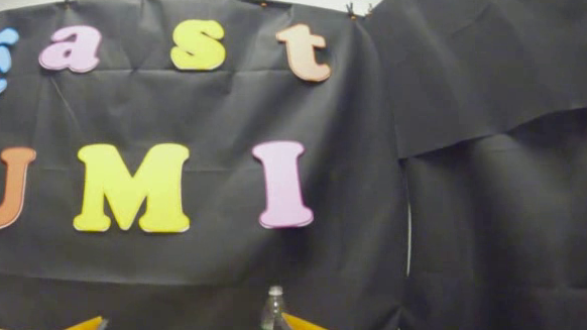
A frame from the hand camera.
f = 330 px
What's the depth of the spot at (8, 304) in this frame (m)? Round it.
roughly 0.59m
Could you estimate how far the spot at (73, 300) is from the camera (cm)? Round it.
roughly 69cm
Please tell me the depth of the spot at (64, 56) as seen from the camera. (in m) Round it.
roughly 0.86m
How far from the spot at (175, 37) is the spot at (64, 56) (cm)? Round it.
roughly 41cm
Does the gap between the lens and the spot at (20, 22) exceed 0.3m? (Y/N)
Y
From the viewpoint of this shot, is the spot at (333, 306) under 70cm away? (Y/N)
N
